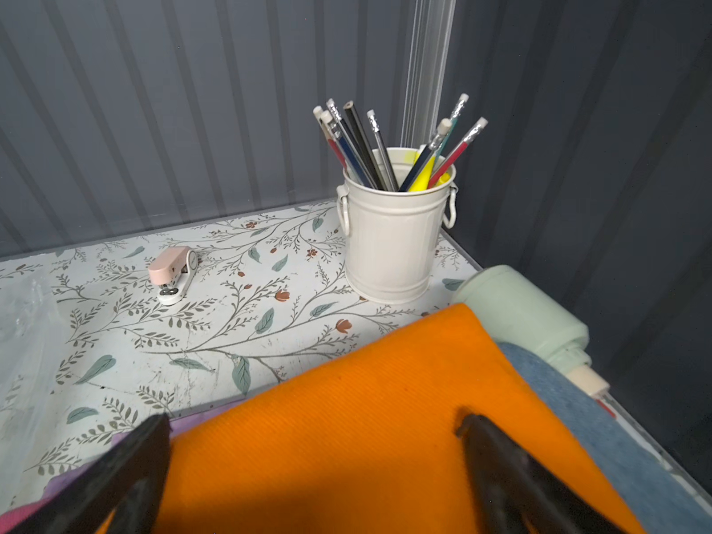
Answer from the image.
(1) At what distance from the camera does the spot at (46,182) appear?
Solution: I'd say 0.339 m.
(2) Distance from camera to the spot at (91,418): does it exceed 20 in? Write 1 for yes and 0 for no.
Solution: 0
